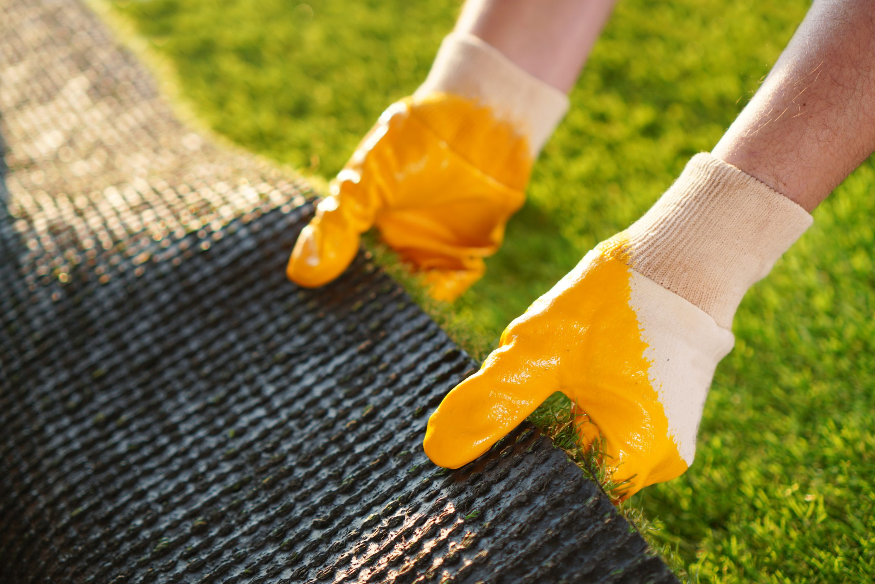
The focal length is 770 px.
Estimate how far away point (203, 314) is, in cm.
49.9
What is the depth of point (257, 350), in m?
0.477
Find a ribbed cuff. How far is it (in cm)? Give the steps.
Pixel: (712, 235)
Edges: (628, 263), (802, 207)
Span in the image = sqrt((802 - 628)^2 + (263 - 207)^2) = 183 px
Actual span: about 9.2 cm
Depth = focal length * actual span / span in the image = 770 * 9.2 / 183 = 38.7 cm
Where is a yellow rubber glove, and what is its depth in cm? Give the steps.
Pixel: (631, 330)
Edges: (450, 467), (783, 196)
Span in the image = sqrt((783 - 450)^2 + (467 - 196)^2) = 429 px
Actual span: about 21.1 cm
Depth = focal length * actual span / span in the image = 770 * 21.1 / 429 = 37.9 cm
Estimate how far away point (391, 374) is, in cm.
44.2
